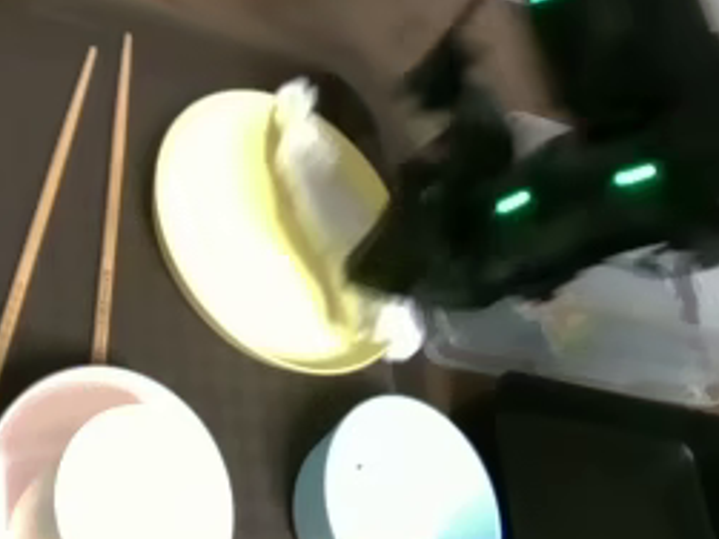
### Note to self: check how much farther the surface at x=462, y=339 is from the camera than the surface at x=27, y=30.
[A] 0.112 m
[B] 0.220 m
[C] 0.057 m
[A]

### Camera-wise, the surface at x=674, y=96 or the surface at x=379, y=440, which is closer?
[A] the surface at x=674, y=96
[B] the surface at x=379, y=440
[A]

### Looking at this photo, what's the depth of the surface at x=688, y=293?
[A] 0.857 m
[B] 1.348 m
[A]

### Report the depth value at the surface at x=471, y=179.
[A] 0.844 m
[B] 0.443 m
[B]

### What's the depth to the surface at x=12, y=342?
[A] 0.429 m
[B] 0.715 m
[A]

